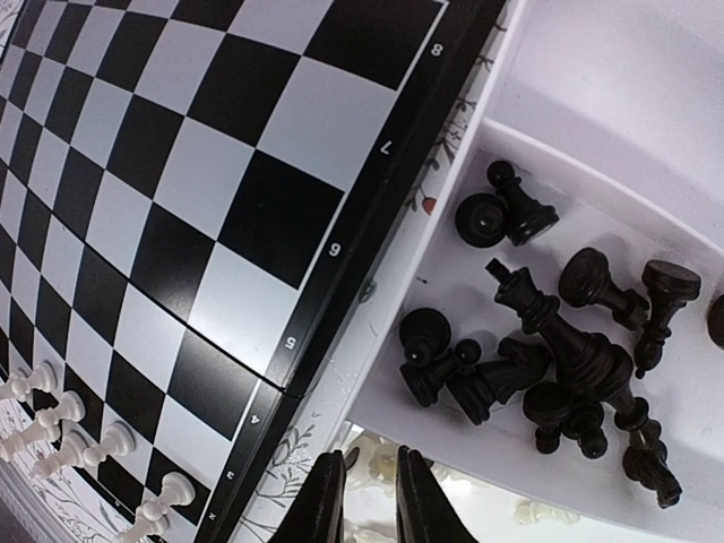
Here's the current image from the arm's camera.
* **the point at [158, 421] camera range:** 0.13m
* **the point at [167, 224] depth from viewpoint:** 0.12m
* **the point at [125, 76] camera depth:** 0.12m
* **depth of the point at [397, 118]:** 0.10m
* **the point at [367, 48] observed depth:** 0.10m
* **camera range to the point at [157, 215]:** 0.12m
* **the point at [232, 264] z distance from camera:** 0.12m
